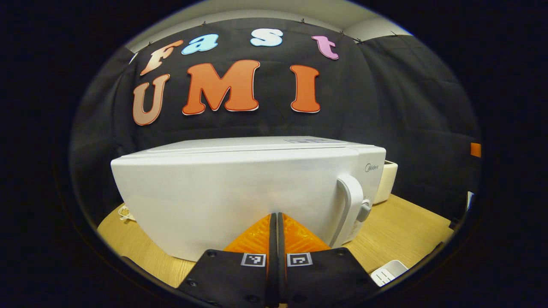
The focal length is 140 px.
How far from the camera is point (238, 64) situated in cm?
51.1

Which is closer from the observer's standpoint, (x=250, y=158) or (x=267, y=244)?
(x=267, y=244)

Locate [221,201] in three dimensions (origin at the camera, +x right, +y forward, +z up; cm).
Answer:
(-5.2, 12.5, -5.1)

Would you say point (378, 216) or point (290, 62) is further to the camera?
point (290, 62)

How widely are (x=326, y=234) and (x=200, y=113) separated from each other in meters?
0.67

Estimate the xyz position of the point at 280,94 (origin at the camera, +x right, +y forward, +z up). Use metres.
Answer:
(0.032, 0.595, 0.337)

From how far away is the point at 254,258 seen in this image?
65 mm

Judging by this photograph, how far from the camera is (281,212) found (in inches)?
5.43

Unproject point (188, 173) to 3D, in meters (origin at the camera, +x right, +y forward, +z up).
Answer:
(-0.083, 0.114, -0.019)

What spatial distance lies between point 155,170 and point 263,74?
25.71 inches

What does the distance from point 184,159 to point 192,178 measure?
2.3 cm

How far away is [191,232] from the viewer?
0.415 feet

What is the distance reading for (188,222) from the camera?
123 millimetres

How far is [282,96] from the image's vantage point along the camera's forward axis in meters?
0.60

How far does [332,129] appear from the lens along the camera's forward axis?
2.225 ft

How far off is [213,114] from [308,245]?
0.64 meters

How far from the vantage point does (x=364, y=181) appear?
162 millimetres

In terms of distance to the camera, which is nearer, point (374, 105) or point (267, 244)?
point (267, 244)

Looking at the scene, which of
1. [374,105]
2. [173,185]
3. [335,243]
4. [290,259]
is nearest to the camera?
[290,259]

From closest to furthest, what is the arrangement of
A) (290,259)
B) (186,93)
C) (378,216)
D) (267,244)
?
1. (290,259)
2. (267,244)
3. (378,216)
4. (186,93)

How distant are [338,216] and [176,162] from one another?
0.699ft

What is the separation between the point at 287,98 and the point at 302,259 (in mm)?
674

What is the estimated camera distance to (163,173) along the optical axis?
0.11 meters
